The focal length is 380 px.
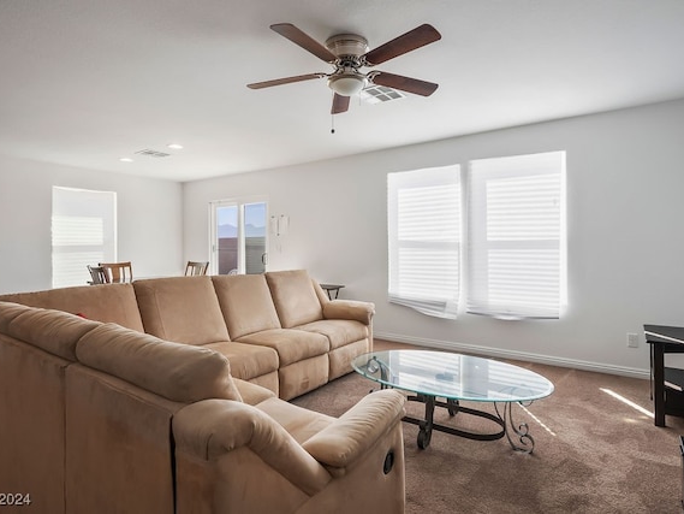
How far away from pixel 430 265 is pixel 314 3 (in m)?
3.20

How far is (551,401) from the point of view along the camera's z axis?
295 cm

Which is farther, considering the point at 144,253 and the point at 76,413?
the point at 144,253

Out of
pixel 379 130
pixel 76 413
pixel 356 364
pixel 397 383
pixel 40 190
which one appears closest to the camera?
pixel 76 413

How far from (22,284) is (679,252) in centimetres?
772

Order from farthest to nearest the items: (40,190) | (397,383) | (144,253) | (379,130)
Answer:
(144,253) > (40,190) > (379,130) > (397,383)

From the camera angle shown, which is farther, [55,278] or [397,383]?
[55,278]

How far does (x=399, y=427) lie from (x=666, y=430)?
7.25ft

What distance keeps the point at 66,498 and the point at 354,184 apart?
4.53 meters

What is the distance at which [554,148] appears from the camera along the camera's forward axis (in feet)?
12.7

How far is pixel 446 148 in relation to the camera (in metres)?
4.51

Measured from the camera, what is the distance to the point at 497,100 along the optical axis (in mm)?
3328

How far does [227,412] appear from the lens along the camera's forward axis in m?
0.90

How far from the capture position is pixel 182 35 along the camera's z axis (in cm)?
231

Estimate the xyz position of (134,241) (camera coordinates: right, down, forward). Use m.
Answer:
(-3.56, -0.27, 6.64)

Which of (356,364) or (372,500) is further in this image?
(356,364)

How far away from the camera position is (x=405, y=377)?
7.88 feet

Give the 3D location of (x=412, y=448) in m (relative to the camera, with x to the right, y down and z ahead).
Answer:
(0.42, 1.13, 2.27)

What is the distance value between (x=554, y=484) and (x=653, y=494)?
0.44 m

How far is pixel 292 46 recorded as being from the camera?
2.45 meters

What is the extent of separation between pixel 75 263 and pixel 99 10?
5.03m

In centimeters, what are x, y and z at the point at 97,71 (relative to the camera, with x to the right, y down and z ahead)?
(-175, -133, 278)

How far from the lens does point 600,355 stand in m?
3.65
